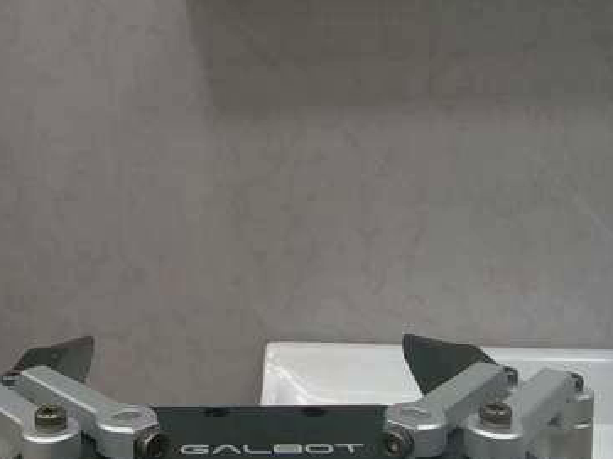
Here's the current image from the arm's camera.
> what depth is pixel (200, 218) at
Close to 684 millimetres.
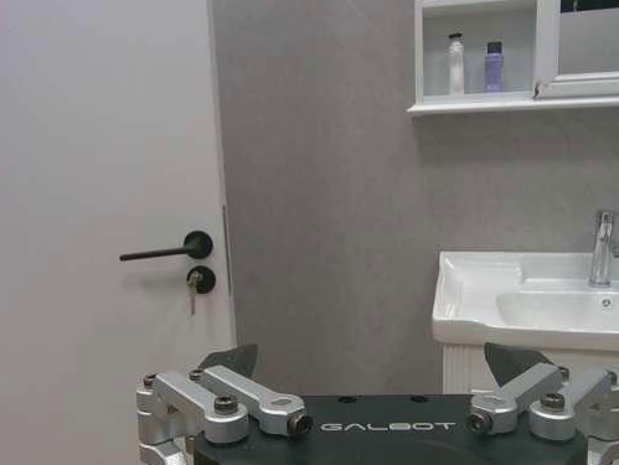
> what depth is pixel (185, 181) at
Close to 865 millimetres.
